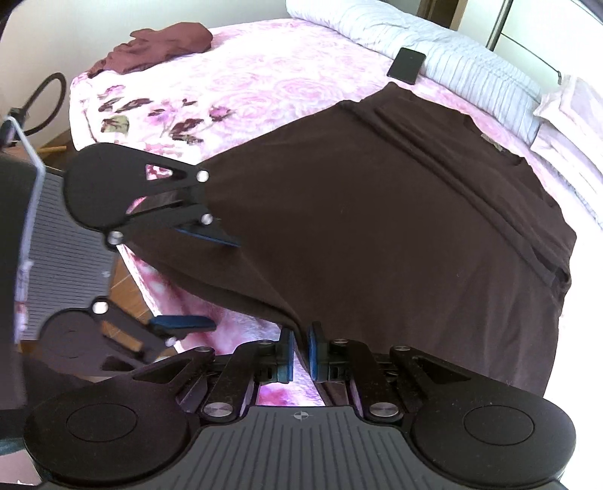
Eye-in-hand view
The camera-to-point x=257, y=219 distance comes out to 278 millimetres.
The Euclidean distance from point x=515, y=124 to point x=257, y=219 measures 733 millimetres.
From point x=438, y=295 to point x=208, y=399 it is 260 millimetres.
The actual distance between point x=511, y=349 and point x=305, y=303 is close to 241 millimetres.
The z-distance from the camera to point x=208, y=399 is 61 millimetres.
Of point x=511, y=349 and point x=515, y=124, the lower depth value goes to point x=511, y=349.
